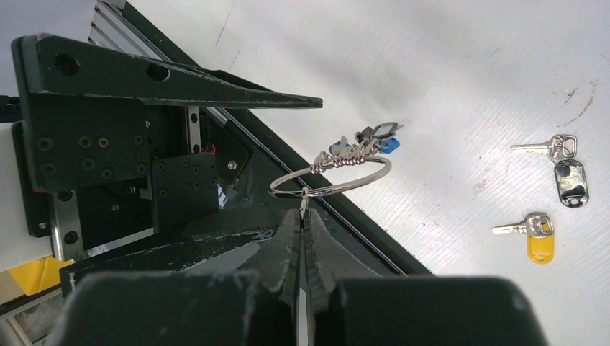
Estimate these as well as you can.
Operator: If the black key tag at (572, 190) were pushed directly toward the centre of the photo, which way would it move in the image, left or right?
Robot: Left.
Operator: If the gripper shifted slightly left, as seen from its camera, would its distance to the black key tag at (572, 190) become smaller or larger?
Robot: Larger.
